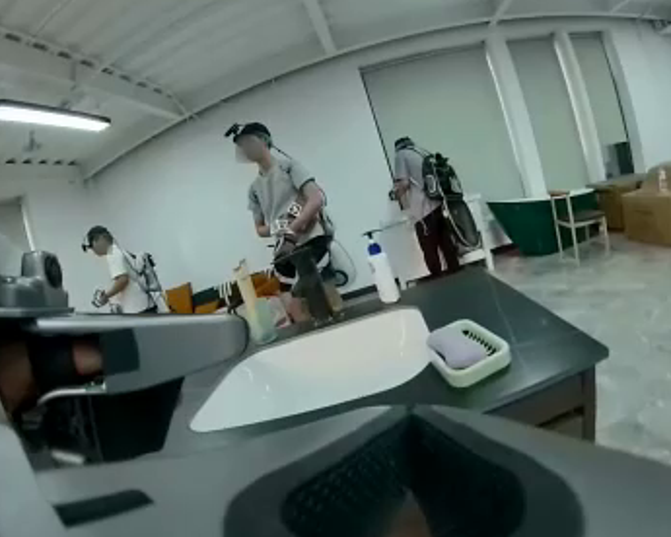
how far between the soap dish at (475, 376) and point (197, 203)
Answer in a sentence.
Answer:
That's roughly 3.70 m.
Give the depth of the soap dish at (475, 376) relative to the camera. Answer in a sentence.
Answer:
It's about 0.29 m away.
Give the 3D distance separating point (197, 353) and point (193, 207). Tell me briefly.
Answer:
About 3.75 m apart.
How much is the distance from point (590, 37) to point (485, 123)? Answer in a sentence.
Answer:
It comes to 1.99 m.
If you measured from the camera, how much farther would point (247, 57) be than point (197, 353)? Tell me briefly.
Answer:
Looks like 2.49 m.
Depth to point (193, 207), please. Tell me briefly.
Answer:
Depth: 3.43 m.
Depth estimate for point (485, 123), please. Tell me briefly.
Answer:
About 2.72 m.
Work out how far point (296, 397) is from the camera's viewpoint. Tell me briefly.
Answer:
0.47 m from the camera.
